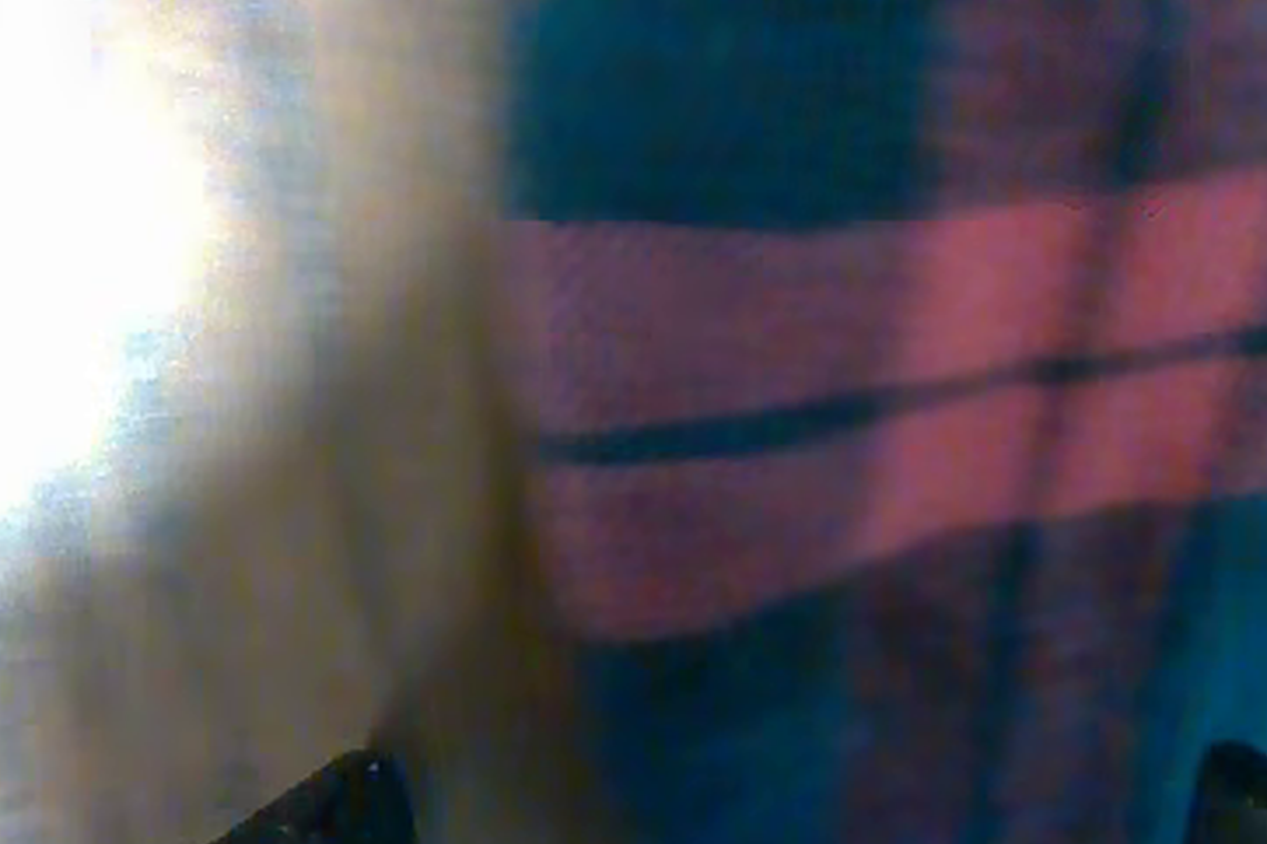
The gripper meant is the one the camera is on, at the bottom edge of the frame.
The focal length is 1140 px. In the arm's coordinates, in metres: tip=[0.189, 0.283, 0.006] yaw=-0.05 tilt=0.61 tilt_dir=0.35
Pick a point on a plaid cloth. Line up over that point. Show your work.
Plaid cloth: at (1219, 299)
Spot straight below the gripper: (760, 807)
Offset right in the image ≈ 0.029 m
Offset up in the image ≈ 0.043 m
Image right, in the arm's axes = (cos(yaw), sin(yaw)) = (cos(-0.05), sin(-0.05)) = (0.999, -0.050)
Image up, in the arm's axes = (-sin(yaw), cos(yaw)) = (0.050, 0.999)
Move = offset right × image right + offset up × image up = 0.029 × (0.999, -0.050) + 0.043 × (0.050, 0.999) = (0.031, 0.042) m
Goal = tip + move = (0.189, 0.283) + (0.031, 0.042) = (0.220, 0.325) m
Length of the move = √(0.031² + 0.042²) = 0.052 m
Lined up already (within 0.02 m)? 0.052 ≥ 0.02, so no
